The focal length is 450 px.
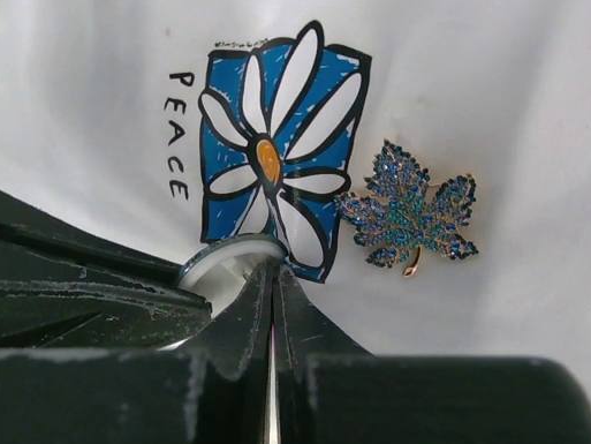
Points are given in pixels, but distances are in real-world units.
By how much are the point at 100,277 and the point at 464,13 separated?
0.389ft

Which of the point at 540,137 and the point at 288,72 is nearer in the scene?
the point at 540,137

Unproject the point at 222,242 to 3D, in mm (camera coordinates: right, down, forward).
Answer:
(-23, 6, 140)

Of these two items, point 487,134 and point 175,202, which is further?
point 175,202

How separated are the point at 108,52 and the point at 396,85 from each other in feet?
0.397

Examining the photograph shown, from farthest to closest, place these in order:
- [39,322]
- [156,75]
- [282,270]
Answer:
[156,75] > [282,270] > [39,322]

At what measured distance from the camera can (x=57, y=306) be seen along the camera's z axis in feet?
0.360

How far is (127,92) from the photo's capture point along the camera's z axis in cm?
17.9

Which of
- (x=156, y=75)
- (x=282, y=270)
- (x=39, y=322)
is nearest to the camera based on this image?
(x=39, y=322)

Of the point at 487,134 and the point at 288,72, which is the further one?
the point at 288,72

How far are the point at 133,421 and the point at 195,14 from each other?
6.22 inches

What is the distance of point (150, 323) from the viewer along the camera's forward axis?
5.11 inches

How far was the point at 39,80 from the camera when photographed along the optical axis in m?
0.202

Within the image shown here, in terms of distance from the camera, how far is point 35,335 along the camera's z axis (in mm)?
114

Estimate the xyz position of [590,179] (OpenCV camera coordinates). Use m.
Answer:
(0.072, -0.010, 0.113)

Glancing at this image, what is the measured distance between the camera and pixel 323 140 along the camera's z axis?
13.9 centimetres

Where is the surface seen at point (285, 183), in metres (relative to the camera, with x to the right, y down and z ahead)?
(-0.004, -0.012, 0.146)

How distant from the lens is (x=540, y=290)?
0.395ft

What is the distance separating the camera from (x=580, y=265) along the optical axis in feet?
0.380

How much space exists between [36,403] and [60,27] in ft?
0.677

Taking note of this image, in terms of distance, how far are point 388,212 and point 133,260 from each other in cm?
7.6

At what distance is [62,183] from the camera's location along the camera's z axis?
203 millimetres

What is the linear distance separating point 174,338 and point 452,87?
0.110 meters
